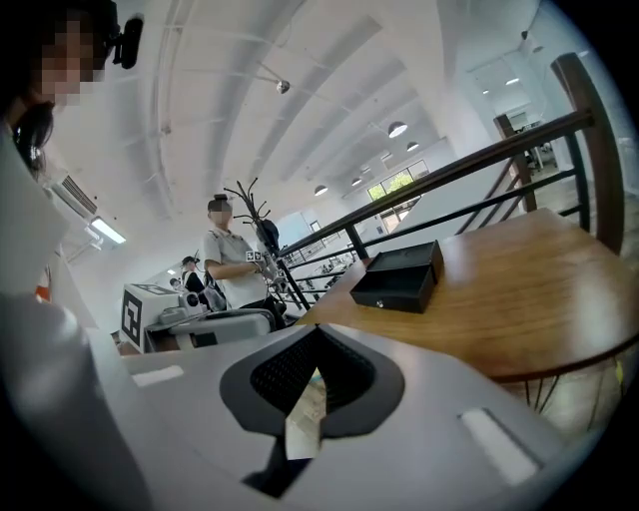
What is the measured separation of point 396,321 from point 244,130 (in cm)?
375.2

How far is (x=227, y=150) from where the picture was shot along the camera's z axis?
247.8cm

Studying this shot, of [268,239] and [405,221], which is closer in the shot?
[268,239]

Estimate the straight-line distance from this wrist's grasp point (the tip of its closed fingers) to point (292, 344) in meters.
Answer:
0.03

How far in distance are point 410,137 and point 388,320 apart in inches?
221.84

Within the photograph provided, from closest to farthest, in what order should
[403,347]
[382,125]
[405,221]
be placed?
[403,347], [405,221], [382,125]

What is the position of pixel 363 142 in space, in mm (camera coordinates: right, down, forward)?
(1411, -3497, 4094)

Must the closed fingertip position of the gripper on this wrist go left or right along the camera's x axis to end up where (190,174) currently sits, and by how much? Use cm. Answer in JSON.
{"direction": "left", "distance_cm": 277.5}

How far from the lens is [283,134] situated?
2.90 meters

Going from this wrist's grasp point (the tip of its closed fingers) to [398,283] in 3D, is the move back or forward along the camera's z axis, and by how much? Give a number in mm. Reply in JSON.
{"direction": "forward", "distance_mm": 356}

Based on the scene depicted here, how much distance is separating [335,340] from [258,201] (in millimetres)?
5048

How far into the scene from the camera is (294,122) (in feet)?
9.10

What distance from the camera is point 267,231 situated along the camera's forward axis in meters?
1.17

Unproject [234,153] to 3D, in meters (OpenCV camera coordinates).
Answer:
(-1.916, -2.216, 2.769)

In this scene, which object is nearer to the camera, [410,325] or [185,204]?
[410,325]

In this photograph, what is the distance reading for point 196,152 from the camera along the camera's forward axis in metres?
2.10

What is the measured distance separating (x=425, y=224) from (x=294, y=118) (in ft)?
11.42

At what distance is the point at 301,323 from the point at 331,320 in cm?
15.1

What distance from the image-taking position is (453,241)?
491 millimetres

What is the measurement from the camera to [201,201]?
134.43 inches

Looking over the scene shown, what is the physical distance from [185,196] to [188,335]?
14.635 ft

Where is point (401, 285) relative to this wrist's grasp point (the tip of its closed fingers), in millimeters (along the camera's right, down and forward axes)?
(276, 58, 345)

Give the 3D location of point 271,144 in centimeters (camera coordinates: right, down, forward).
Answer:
(-117.8, -261.9, 312.5)

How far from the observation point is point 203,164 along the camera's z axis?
246.5 centimetres

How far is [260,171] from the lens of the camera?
12.674 feet

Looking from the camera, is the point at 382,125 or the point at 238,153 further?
the point at 382,125

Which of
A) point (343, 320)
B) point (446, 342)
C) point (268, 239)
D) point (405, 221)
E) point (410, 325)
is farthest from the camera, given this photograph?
point (405, 221)
